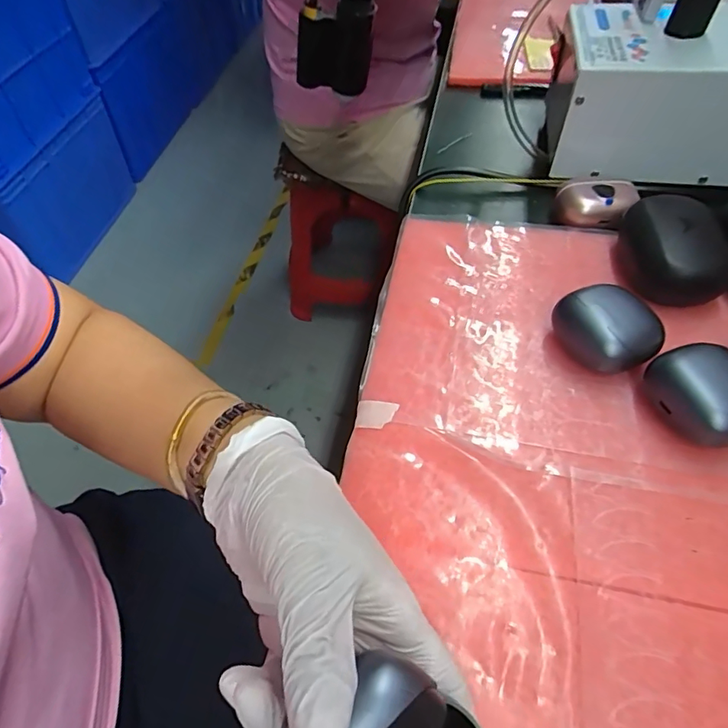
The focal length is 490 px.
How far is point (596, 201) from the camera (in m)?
0.37
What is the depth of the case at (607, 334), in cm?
29.1
